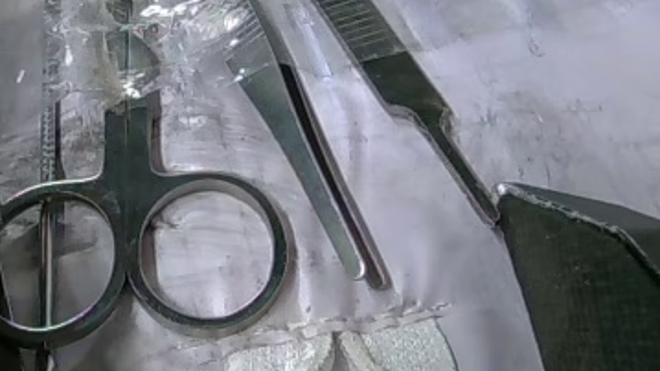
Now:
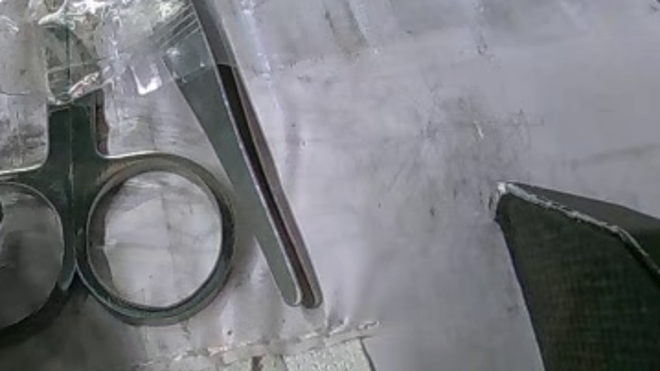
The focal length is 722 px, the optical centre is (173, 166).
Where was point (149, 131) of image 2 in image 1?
[218, 127]
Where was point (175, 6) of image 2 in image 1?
[239, 15]
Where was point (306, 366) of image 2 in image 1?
[383, 342]
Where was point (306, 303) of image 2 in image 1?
[374, 287]
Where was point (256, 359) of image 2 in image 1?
[335, 333]
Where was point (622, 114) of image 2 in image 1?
out of view
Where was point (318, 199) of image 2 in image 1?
[385, 185]
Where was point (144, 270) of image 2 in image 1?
[219, 252]
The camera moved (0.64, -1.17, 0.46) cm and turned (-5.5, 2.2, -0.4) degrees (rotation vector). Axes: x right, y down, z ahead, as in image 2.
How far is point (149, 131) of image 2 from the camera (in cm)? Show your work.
Match in image 1: (218, 127)
Lens distortion: small
Without the rotation = (218, 127) rotated by (5.5, -2.2, 0.4) degrees = (191, 57)
Parallax in y = 57 − 131 = -74 px
Pixels from centre = 57 − 166 = -109 px
Depth = (focal length × move down − pixels from centre × move ahead) ÷ parallax = (722 × (-1.17) − (-109) × 0.46) ÷ (-74) = (-844.74 − (-50.14)) ÷ (-74) = -794.6 ÷ (-74) = 10.7 cm
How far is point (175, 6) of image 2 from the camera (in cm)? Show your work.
Match in image 1: (239, 15)
Lens distortion: small
Without the rotation = (239, 15) rotated by (5.5, -2.2, 0.4) degrees = (214, -58)
Parallax in y = -58 − 6 = -64 px
Pixels from centre = -58 − 166 = -224 px
Depth = (focal length × move down − pixels from centre × move ahead) ÷ parallax = (722 × (-1.17) − (-224) × 0.46) ÷ (-64) = (-844.74 − (-103.04)) ÷ (-64) = -741.7 ÷ (-64) = 11.6 cm
